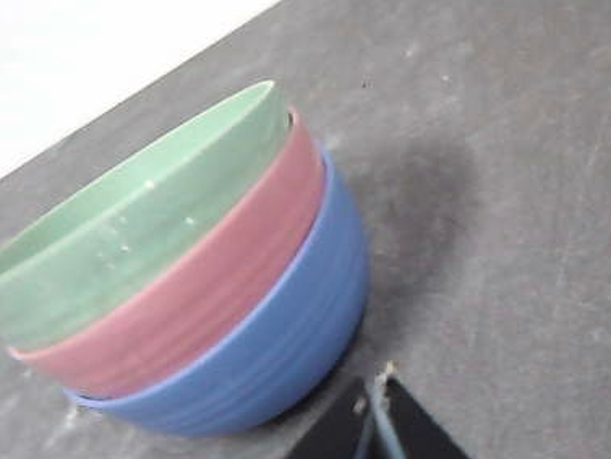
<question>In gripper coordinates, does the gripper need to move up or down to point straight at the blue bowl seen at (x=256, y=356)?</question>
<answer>Down</answer>
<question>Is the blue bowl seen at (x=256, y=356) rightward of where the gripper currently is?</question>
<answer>Nope</answer>
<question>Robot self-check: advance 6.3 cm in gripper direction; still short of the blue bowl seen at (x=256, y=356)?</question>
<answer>Yep</answer>
